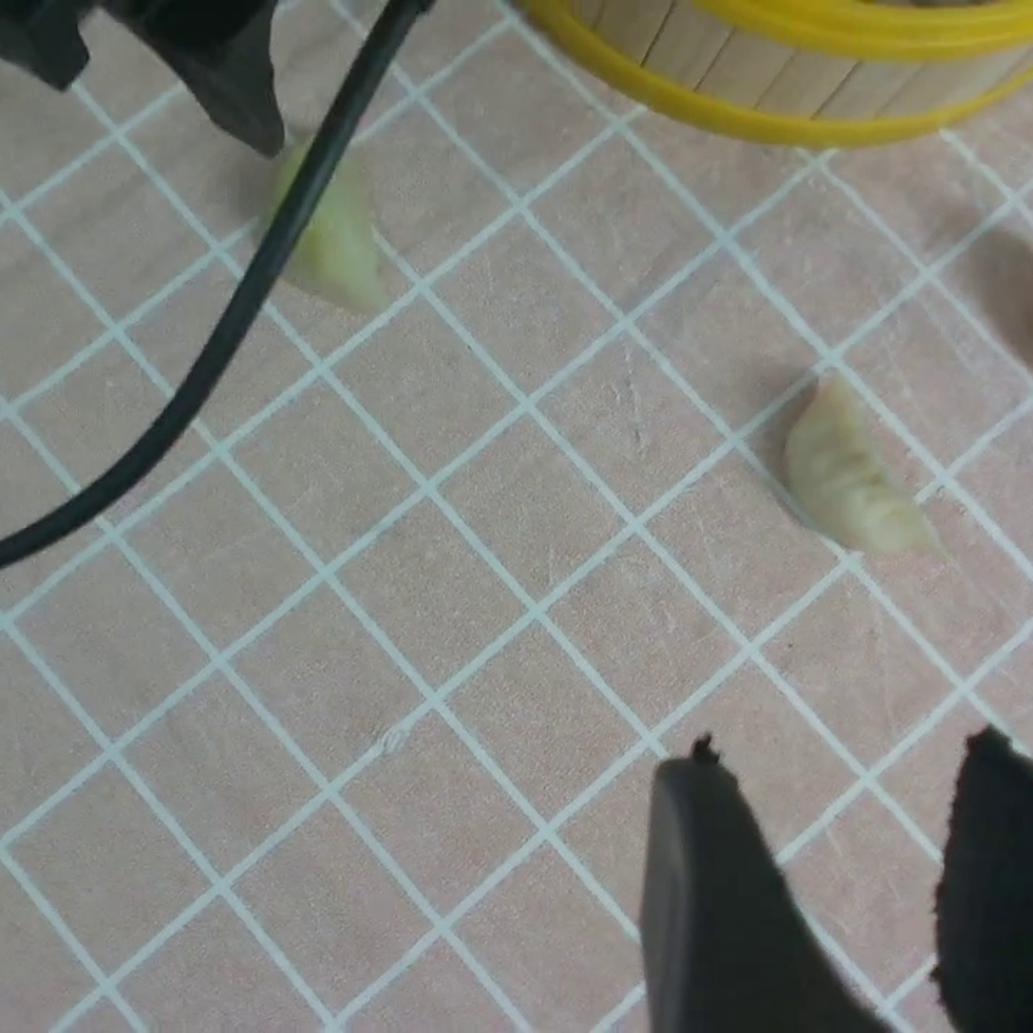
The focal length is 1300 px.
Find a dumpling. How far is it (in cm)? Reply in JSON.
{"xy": [858, 507], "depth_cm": 37.8}
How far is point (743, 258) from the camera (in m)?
0.401
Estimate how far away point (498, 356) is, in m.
0.394
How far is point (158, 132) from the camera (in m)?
0.403
